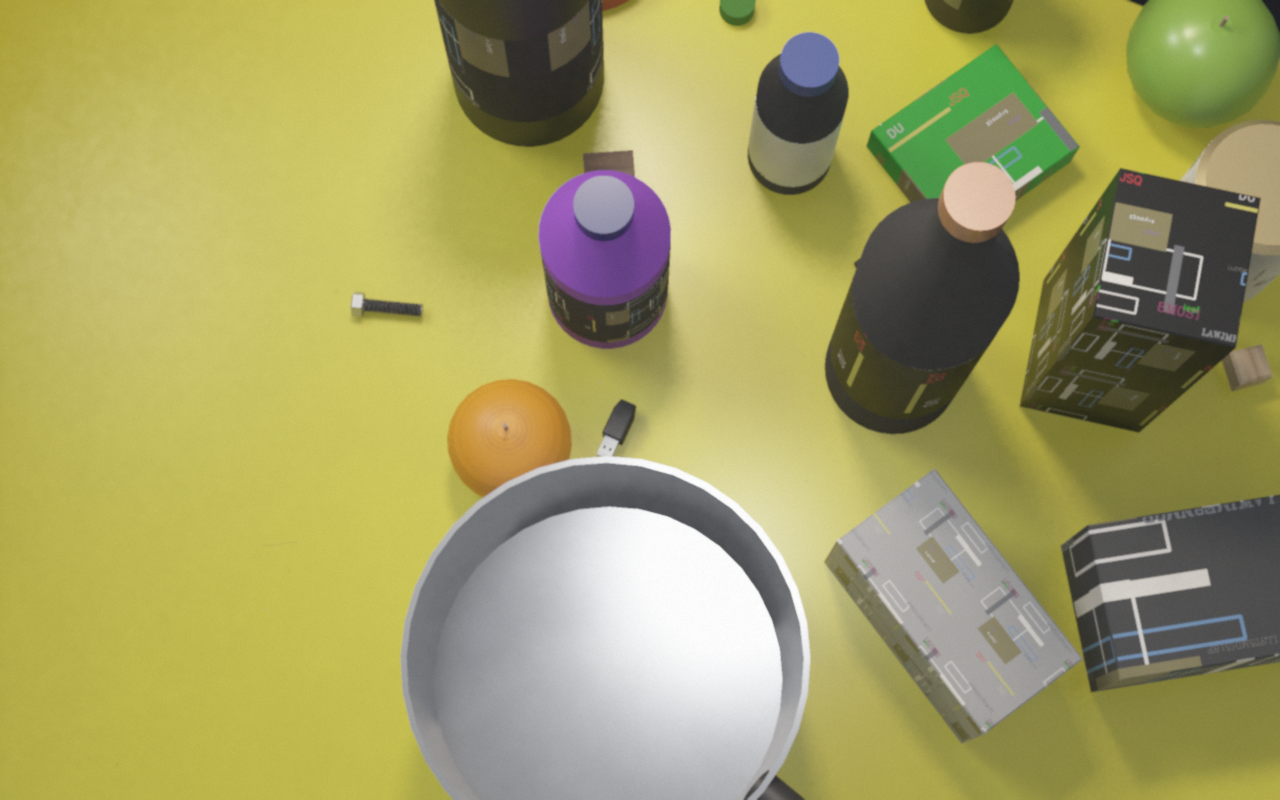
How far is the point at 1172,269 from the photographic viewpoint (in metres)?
0.971

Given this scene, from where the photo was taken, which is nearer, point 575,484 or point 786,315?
point 575,484

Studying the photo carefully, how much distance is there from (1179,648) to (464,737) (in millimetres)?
378

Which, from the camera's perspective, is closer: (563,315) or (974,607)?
(974,607)

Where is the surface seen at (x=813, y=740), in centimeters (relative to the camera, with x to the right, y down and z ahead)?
(9.4, 18.4, 111.0)

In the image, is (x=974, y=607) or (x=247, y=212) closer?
(x=974, y=607)

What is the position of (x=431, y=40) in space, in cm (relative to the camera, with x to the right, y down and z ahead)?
(-12.2, -21.0, 120.0)

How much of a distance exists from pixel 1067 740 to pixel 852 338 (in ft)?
0.849

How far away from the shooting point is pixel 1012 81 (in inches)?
45.90

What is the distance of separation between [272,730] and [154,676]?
0.071 metres

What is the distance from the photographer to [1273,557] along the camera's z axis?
3.482ft

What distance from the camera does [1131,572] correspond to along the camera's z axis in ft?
3.476

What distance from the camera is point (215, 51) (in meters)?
1.198

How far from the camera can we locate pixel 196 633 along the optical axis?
1.122 m

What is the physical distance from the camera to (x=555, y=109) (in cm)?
113.7

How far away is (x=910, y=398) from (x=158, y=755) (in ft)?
1.459

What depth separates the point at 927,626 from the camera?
104.8 cm
